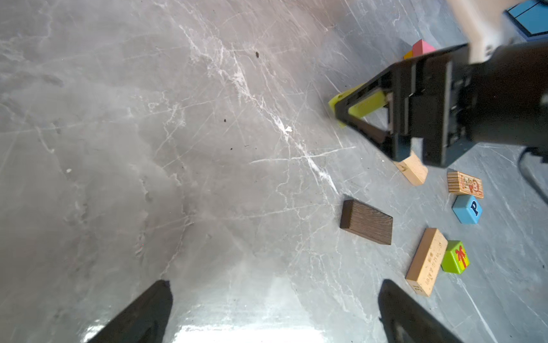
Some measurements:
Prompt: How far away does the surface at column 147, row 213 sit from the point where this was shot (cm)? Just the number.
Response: 16.6

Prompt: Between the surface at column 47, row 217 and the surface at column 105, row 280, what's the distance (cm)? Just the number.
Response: 5.4

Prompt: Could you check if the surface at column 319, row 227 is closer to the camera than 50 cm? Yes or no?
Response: yes

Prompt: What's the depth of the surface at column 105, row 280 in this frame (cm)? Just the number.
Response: 14.9

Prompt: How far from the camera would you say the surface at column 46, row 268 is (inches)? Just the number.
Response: 5.5

